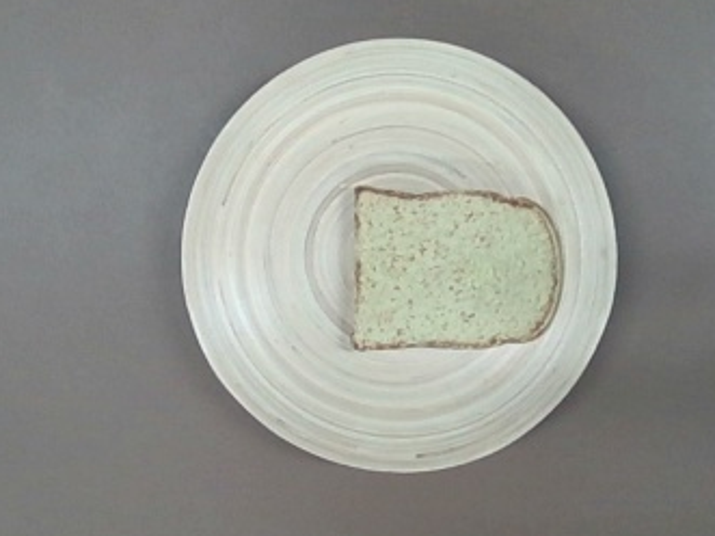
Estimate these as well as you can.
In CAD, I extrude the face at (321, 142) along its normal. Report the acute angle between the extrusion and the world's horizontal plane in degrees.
73
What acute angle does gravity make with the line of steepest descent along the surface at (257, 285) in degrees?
72
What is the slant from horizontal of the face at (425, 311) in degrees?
8
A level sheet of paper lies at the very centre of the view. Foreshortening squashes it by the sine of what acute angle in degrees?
85
